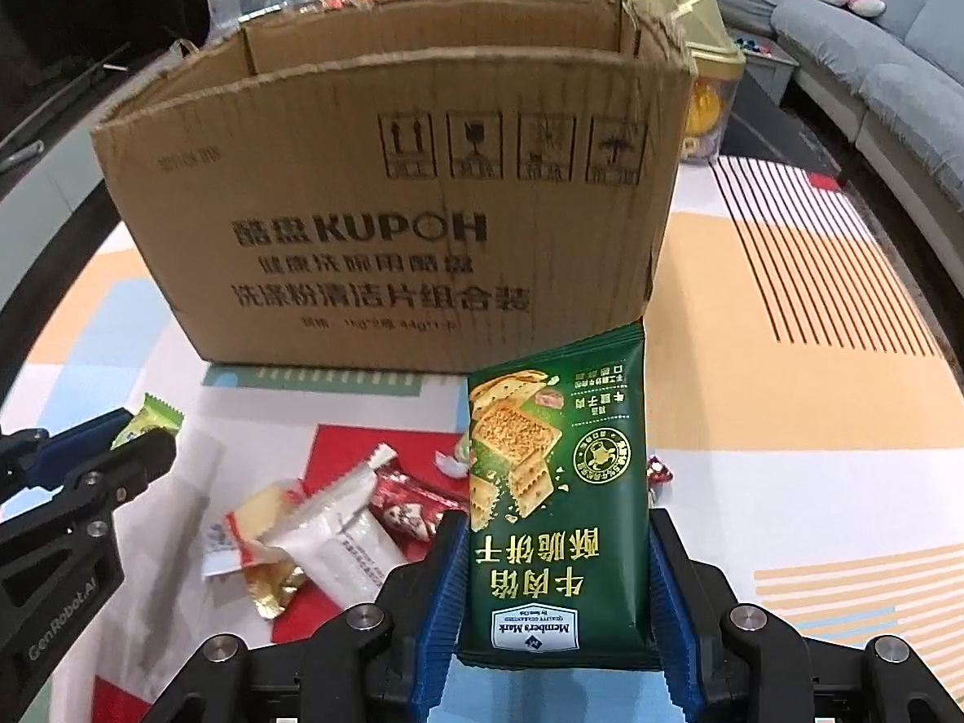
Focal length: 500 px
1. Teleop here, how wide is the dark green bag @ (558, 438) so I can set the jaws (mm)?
Side to side, the width of the dark green bag @ (558, 438) is about 41 millimetres.
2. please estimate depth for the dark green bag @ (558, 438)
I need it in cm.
Along the camera's viewing axis, the dark green bag @ (558, 438) is 11.8 centimetres out.
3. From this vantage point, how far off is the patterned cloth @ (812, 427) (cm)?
In camera coordinates, the patterned cloth @ (812, 427) has a depth of 23.1 centimetres.
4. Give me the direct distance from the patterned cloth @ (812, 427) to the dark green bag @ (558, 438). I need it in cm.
The segment joining the patterned cloth @ (812, 427) and the dark green bag @ (558, 438) has a length of 17.2 centimetres.
